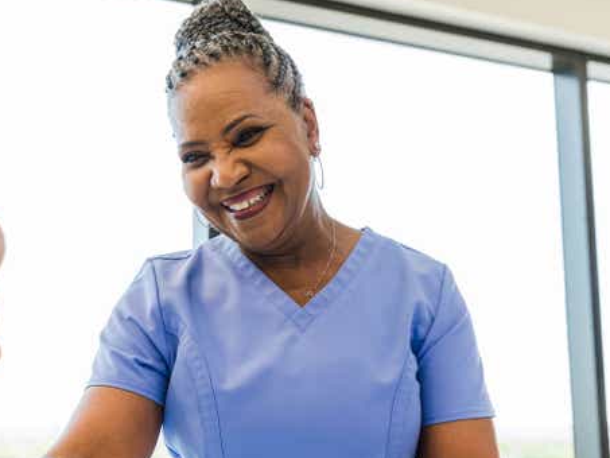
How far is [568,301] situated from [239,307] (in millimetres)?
2431

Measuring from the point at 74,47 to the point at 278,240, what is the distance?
1.57 m

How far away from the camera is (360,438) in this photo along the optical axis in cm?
119

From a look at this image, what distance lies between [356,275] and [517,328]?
84.1 inches

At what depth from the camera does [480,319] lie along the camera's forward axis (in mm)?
3200

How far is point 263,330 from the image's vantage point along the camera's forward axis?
125 cm

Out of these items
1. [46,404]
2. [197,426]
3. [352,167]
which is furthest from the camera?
[352,167]

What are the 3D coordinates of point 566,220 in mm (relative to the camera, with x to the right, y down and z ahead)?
(985, -32, 3479)

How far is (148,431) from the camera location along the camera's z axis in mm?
1216

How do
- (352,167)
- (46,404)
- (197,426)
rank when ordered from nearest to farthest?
(197,426) < (46,404) < (352,167)

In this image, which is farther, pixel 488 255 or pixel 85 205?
pixel 488 255

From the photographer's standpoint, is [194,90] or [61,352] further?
[61,352]

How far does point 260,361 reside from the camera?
1213 millimetres

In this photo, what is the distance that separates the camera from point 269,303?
1.28 metres

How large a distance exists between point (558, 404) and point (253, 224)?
95.2 inches

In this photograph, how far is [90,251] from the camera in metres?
2.53

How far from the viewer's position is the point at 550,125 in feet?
11.8

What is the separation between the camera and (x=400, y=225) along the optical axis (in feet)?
10.1

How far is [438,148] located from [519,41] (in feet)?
1.82

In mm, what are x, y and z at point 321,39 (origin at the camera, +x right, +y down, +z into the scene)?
(54, -642, 3124)

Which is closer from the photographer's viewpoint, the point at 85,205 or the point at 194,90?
the point at 194,90

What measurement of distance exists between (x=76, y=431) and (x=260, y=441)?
0.24m

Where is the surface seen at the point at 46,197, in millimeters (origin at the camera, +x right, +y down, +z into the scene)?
(-710, -87, 2481)
